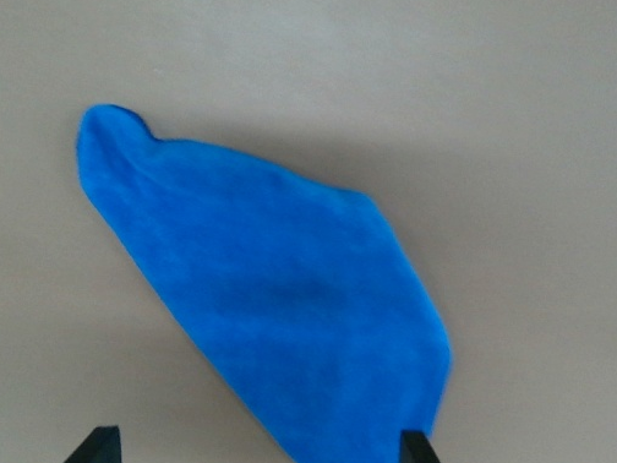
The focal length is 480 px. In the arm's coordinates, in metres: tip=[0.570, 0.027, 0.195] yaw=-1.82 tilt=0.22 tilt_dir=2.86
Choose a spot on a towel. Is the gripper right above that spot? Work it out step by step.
Towel: pixel (268, 303)
Going straight down, the gripper lands at: (279, 261)
Error right in the image ≈ -0.009 m
Error up in the image ≈ -0.033 m
Image right, in the arm's axes = (cos(yaw), sin(yaw)) = (cos(-1.82), sin(-1.82)) = (-0.247, -0.969)
Image up, in the arm's axes = (-sin(yaw), cos(yaw)) = (0.969, -0.247)
Move = error right × image right + error up × image up = -0.009 × (-0.247, -0.969) + (-0.033) × (0.969, -0.247) = (-0.030, 0.017) m
Goal = tip + move = (0.570, 0.027) + (-0.030, 0.017) = (0.540, 0.044) m
Length of the move = √((-0.030)² + 0.017²) = 0.034 m
Lined up (within 0.02 m)? 0.034 ≥ 0.02, so no
